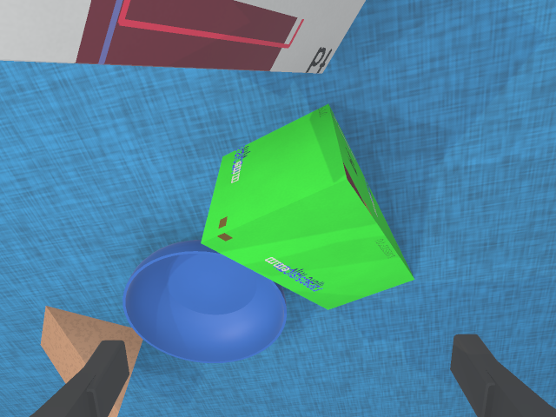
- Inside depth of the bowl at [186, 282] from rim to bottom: 2 centimeters
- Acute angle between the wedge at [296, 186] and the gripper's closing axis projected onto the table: 63 deg
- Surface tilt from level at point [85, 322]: 90 deg
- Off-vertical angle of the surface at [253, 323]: 48 deg
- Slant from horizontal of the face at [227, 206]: 90 deg
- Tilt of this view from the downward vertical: 35 deg
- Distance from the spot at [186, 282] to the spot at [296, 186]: 13 centimeters
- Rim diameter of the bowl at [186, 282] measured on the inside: 9 centimeters
